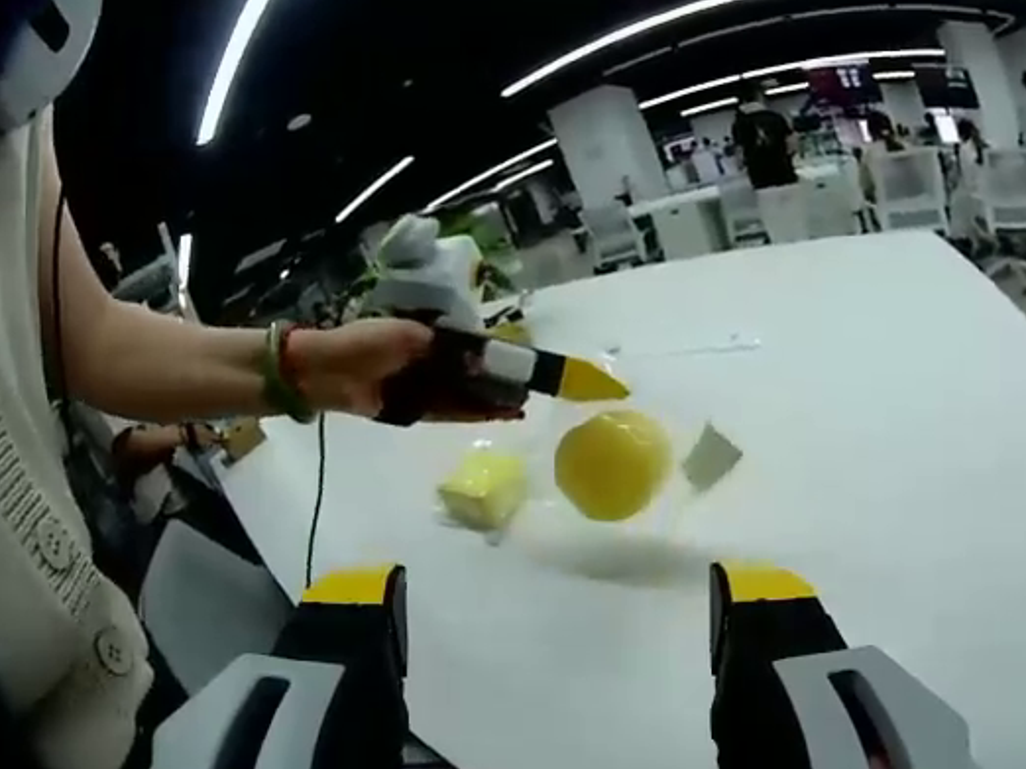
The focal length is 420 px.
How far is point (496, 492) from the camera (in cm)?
39.9
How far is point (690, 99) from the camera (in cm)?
444.1
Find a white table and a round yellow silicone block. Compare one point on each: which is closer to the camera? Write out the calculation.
White table: pixel (909, 374), depth ≈ 33.6 cm
Round yellow silicone block: pixel (612, 467), depth ≈ 27.4 cm
Compare the depths: 27.4 < 33.6
Closer to the camera: round yellow silicone block
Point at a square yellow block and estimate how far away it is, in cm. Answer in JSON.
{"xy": [482, 488], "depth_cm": 39.8}
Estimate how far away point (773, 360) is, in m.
0.481
